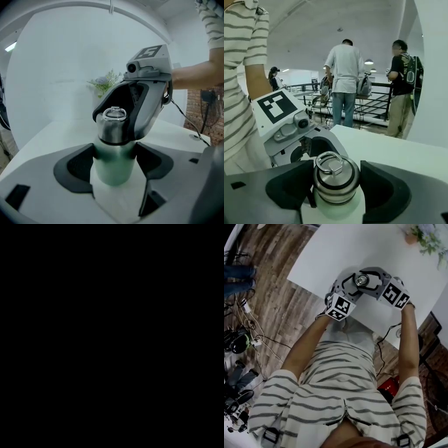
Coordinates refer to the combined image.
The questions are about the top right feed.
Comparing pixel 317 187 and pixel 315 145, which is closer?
pixel 317 187

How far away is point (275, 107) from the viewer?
11.2cm

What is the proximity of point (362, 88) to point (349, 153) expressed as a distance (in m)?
1.667

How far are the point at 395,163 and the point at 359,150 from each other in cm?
13.1

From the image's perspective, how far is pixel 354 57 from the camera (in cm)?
112.3

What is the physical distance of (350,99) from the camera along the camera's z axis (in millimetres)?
1320

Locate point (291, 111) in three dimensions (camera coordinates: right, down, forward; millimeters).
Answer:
(-70, -1, 125)

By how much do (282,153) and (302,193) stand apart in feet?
0.224

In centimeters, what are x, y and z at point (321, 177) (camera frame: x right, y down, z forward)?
(-1.5, 6.4, 6.8)

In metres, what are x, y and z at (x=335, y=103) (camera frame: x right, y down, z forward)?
(-0.004, -0.132, 1.362)

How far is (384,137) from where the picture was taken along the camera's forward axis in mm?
329

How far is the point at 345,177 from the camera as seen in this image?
6.7 centimetres

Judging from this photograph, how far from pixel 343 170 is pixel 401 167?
0.259m

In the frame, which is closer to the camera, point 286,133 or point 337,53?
point 286,133

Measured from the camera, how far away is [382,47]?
3.170 meters

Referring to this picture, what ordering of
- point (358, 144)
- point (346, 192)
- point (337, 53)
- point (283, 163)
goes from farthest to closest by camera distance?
point (337, 53) → point (358, 144) → point (283, 163) → point (346, 192)

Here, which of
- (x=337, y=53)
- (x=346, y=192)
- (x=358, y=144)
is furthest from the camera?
(x=337, y=53)

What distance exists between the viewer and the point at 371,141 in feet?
1.028

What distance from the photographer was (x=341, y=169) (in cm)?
7.0

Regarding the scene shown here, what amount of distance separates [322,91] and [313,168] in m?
1.809

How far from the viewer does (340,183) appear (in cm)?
6.2

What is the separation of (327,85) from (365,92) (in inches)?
31.66

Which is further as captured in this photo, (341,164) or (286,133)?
(286,133)
